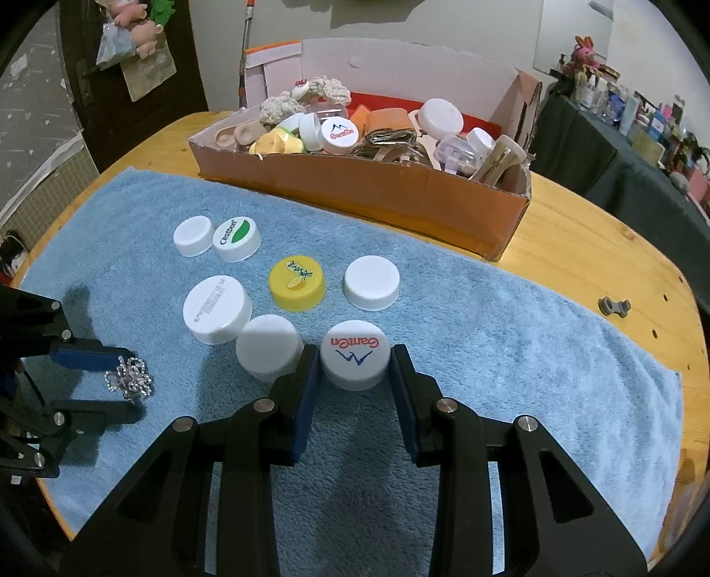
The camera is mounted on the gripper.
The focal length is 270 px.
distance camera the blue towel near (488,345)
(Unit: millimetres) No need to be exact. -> 127
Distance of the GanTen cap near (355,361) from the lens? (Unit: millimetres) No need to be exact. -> 112
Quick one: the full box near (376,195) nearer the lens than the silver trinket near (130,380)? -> no
